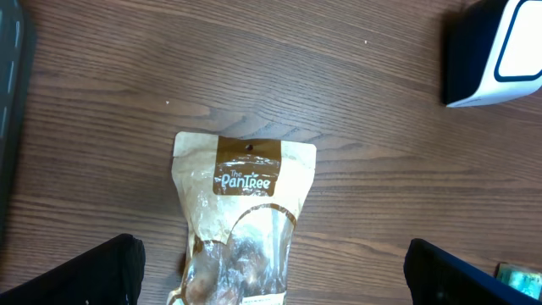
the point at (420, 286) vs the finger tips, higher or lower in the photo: lower
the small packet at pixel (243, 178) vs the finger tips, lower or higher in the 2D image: higher
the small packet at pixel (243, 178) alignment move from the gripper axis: 0.029m left, then 0.079m down
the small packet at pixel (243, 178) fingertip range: 0.195m
